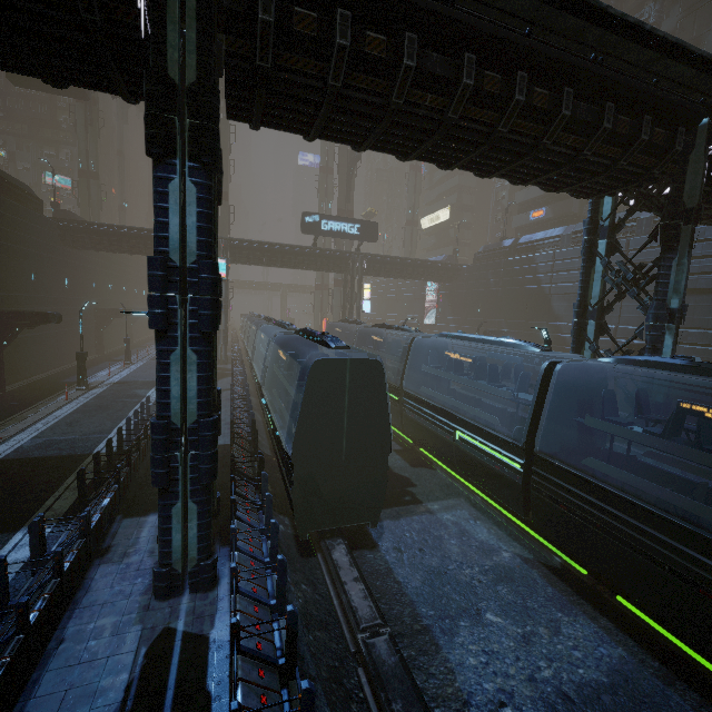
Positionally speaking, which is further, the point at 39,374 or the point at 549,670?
the point at 39,374

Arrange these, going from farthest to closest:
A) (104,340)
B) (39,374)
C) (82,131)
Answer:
(82,131) > (104,340) > (39,374)

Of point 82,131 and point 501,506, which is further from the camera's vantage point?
point 82,131

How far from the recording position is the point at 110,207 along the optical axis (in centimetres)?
7300

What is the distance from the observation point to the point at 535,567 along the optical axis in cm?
1022

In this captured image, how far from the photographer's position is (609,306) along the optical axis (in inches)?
525

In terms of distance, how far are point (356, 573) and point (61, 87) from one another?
12.5 m

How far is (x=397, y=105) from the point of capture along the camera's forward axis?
24.2 feet

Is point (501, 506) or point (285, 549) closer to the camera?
point (285, 549)

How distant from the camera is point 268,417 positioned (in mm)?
14789

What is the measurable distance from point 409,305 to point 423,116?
1863 inches

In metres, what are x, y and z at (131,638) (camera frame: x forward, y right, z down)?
(6.29, -3.96, 4.98)

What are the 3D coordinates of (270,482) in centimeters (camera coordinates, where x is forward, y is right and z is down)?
(1338, -320, 475)

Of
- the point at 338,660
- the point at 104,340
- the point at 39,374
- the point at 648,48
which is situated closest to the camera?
the point at 338,660

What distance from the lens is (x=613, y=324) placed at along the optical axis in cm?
2577

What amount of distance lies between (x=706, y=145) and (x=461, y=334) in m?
9.24

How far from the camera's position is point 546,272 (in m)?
30.8

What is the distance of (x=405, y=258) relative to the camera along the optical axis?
39625 mm

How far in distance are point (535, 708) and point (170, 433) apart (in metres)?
8.42

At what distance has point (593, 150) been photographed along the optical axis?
360 inches

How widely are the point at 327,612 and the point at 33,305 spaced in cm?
3036

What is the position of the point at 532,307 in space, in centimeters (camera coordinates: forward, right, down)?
(3244, 1607, -441)

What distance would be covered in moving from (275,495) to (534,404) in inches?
356
